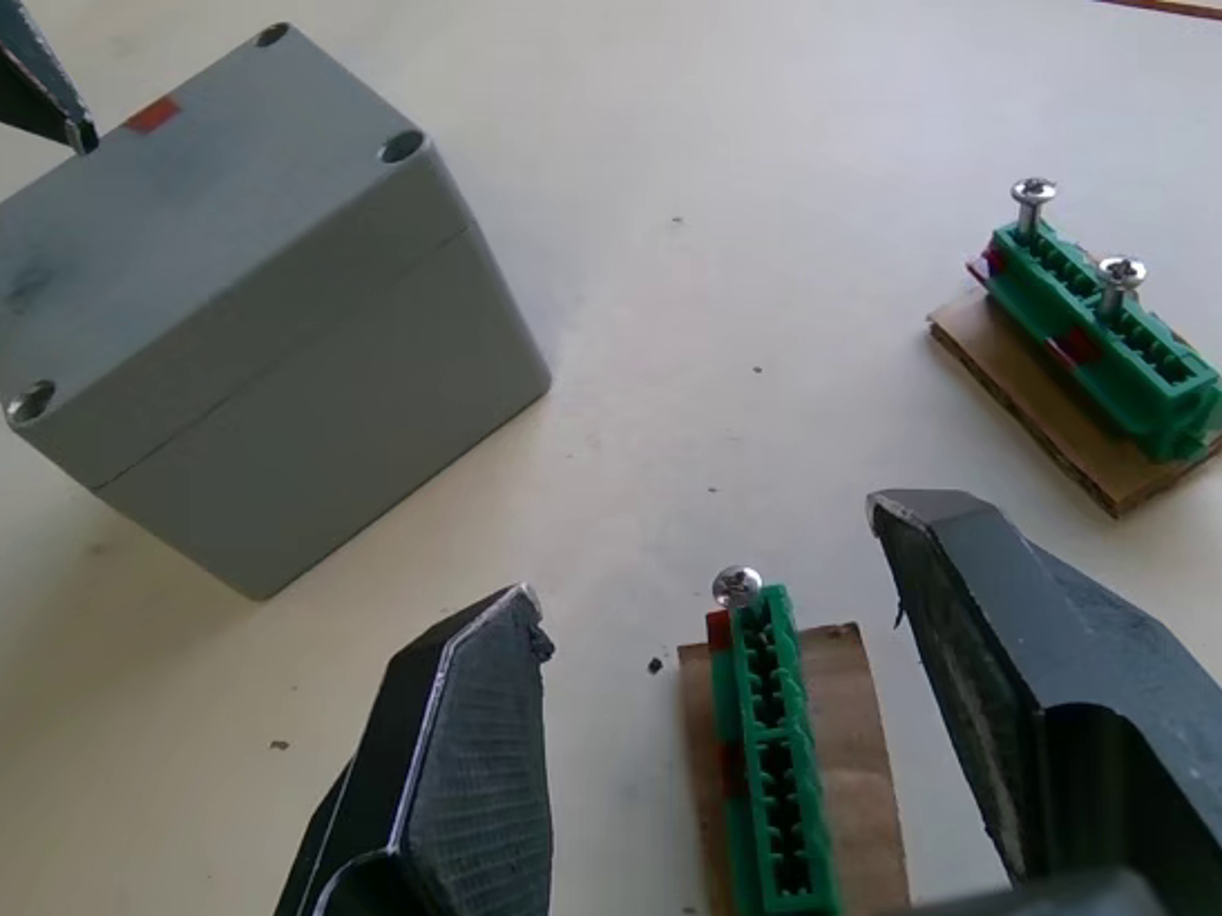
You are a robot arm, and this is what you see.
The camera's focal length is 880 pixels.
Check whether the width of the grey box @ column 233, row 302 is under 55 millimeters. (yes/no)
no
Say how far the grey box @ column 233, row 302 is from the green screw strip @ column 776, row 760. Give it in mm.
106 millimeters
